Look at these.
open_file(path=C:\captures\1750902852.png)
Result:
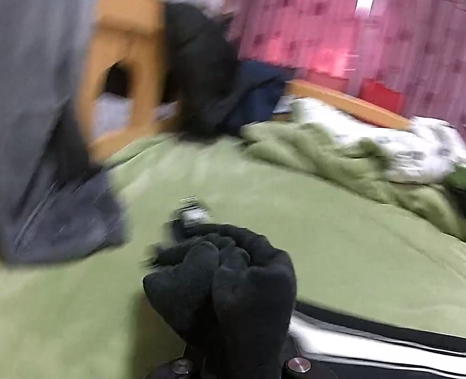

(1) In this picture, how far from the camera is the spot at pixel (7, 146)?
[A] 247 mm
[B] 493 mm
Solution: A
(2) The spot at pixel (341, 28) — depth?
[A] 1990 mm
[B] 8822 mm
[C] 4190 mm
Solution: A
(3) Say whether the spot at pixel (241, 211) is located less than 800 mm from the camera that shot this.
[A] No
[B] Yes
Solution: B
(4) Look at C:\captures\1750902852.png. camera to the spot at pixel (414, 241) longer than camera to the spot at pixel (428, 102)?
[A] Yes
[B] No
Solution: B
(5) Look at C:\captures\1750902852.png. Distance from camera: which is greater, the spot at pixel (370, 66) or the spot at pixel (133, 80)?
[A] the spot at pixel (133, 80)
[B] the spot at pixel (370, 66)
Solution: B
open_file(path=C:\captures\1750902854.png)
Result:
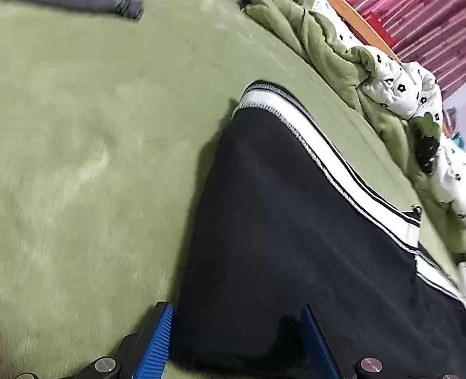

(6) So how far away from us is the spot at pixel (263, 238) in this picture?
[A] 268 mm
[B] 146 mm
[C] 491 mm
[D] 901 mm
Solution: B
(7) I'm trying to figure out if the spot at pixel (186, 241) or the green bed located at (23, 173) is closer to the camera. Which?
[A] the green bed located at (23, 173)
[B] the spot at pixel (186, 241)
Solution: A
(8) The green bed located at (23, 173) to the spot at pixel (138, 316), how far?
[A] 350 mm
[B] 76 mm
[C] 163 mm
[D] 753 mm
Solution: B
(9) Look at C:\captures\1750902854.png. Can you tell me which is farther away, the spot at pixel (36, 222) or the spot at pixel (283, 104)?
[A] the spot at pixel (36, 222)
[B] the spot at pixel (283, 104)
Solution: B
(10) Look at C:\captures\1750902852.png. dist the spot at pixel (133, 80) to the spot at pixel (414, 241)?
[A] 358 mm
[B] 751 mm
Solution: B
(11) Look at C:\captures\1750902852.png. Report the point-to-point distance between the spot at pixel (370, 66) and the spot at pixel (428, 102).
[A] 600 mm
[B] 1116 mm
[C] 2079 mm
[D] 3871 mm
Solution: A
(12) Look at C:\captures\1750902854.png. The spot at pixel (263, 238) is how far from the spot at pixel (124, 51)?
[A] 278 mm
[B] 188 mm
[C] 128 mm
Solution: B
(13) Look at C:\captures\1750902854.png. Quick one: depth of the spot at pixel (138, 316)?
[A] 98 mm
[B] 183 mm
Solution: A
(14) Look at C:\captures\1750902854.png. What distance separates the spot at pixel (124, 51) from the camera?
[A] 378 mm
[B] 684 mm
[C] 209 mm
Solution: C
